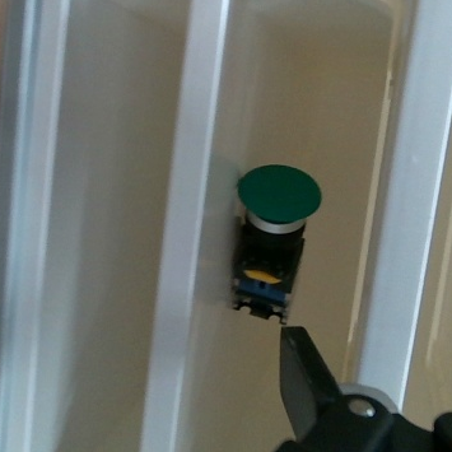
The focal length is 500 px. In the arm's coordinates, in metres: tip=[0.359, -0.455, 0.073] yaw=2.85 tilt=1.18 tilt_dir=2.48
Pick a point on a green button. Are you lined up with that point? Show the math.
Green button: at (279, 192)
Going straight down, the gripper lands at: (137, 339)
Error right in the picture ≈ 0.094 m
Error up in the picture ≈ 0.014 m
Picture right, in the arm's axes = (cos(yaw), sin(yaw)) = (cos(2.85), sin(2.85)) = (-0.958, 0.287)
Picture up, in the arm's axes = (-sin(yaw), cos(yaw)) = (-0.287, -0.958)
Move = error right × picture right + error up × picture up = 0.094 × (-0.958, 0.287) + 0.014 × (-0.287, -0.958) = (-0.094, 0.014) m
Target = tip + move = (0.359, -0.455) + (-0.094, 0.014) = (0.265, -0.441) m
Distance to move = √((-0.094)² + 0.014²) = 0.095 m
Lined up (within 0.02 m)? 0.095 ≥ 0.02, so no
